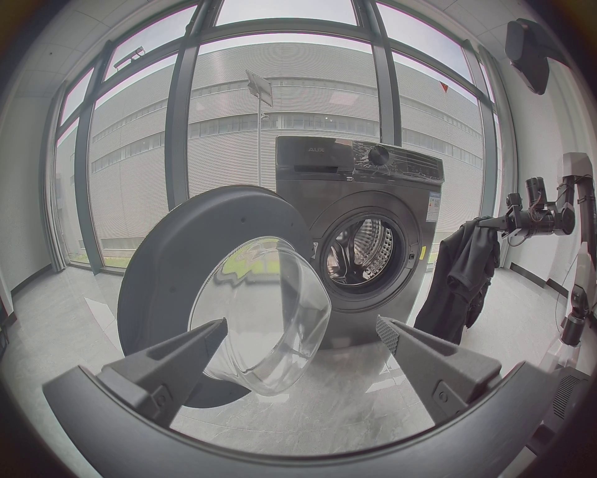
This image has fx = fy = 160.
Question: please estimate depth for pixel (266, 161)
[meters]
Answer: 0.990 m

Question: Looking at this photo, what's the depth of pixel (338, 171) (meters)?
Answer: 0.425 m

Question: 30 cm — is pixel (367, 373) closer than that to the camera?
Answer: No

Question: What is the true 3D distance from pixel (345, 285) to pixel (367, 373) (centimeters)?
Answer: 40.6 cm

